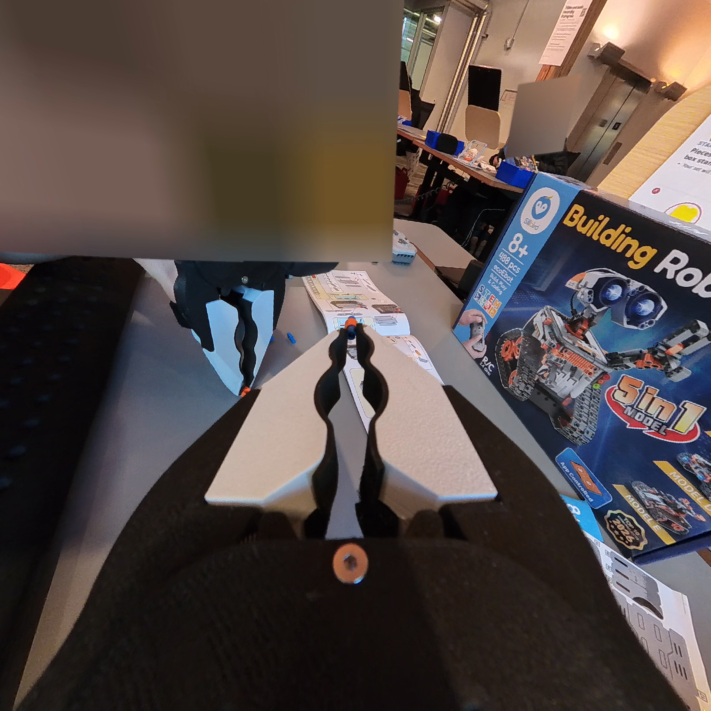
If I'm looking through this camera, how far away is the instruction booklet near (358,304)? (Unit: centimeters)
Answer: 44 cm
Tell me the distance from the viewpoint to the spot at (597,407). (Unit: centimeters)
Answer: 27 cm
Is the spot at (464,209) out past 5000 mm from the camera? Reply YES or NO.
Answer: NO
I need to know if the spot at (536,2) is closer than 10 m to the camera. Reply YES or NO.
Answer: YES
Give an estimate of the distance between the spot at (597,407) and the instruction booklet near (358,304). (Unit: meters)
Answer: 0.30 m
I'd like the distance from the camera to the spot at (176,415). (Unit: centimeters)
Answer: 26 cm
